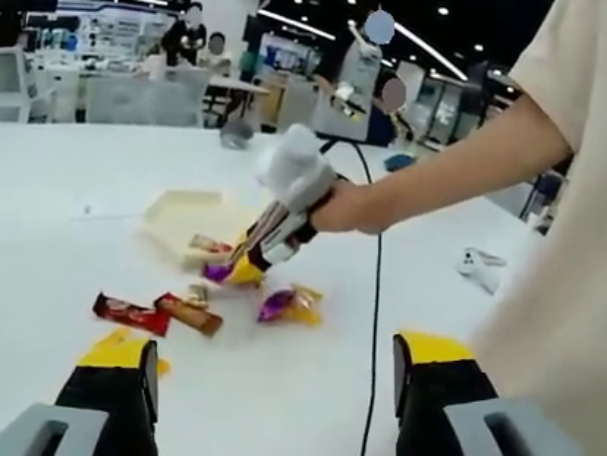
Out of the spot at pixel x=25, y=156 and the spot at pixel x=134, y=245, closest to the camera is the spot at pixel x=134, y=245.
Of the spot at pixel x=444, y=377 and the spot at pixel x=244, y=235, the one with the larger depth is the spot at pixel x=244, y=235.
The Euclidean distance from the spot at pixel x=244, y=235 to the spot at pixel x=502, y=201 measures 492.9 cm.
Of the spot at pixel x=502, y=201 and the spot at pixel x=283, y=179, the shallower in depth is the spot at pixel x=283, y=179.
